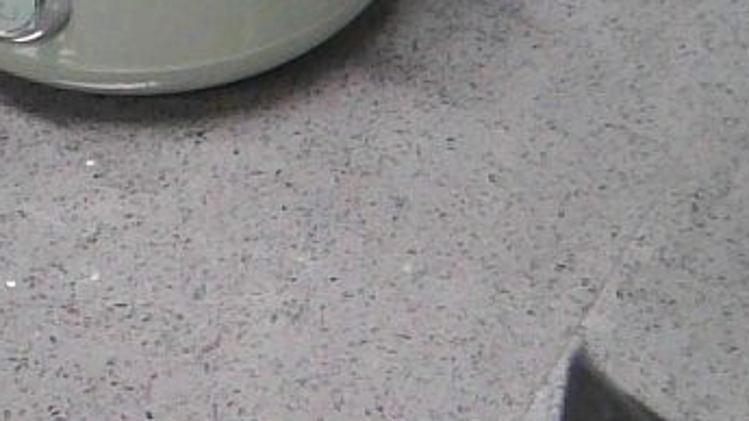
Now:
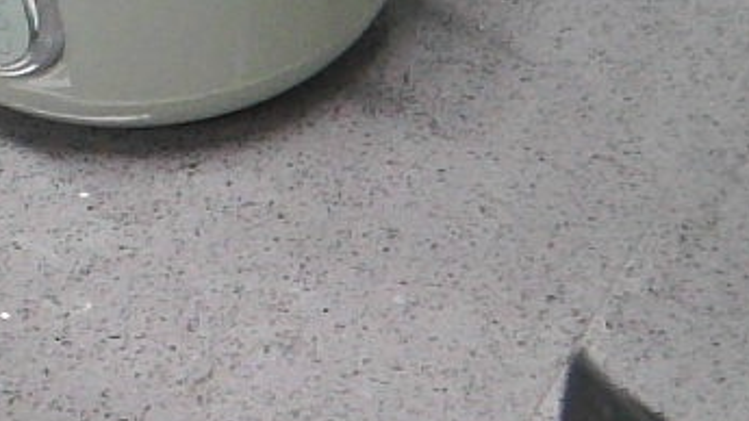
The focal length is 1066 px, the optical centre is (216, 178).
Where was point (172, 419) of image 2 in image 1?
[179, 388]
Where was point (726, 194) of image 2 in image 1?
[738, 162]
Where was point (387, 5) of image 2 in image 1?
out of view
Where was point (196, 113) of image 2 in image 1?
[203, 81]
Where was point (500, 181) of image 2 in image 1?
[510, 149]
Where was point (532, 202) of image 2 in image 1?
[543, 171]
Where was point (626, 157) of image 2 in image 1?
[638, 125]
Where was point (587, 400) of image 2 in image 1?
on the gripper
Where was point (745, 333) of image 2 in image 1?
out of view
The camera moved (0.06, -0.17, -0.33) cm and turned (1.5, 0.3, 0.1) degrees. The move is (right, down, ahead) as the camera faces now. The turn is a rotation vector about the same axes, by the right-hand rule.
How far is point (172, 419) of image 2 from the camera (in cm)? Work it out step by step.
Match in image 1: (179, 388)
Lens distortion: small
Without the rotation = (179, 388) rotated by (-1.5, -0.3, -0.1) degrees = (174, 417)
Parallax in x = 174 - 172 = 2 px, too small to triangulate
Depth ≈ 36.9 cm
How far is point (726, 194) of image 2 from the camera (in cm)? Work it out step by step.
Match in image 1: (738, 162)
Lens distortion: small
Without the rotation = (738, 162) rotated by (-1.5, -0.3, -0.1) degrees = (731, 189)
Parallax in x = 731 - 726 = 5 px, too small to triangulate
Depth ≈ 43.3 cm
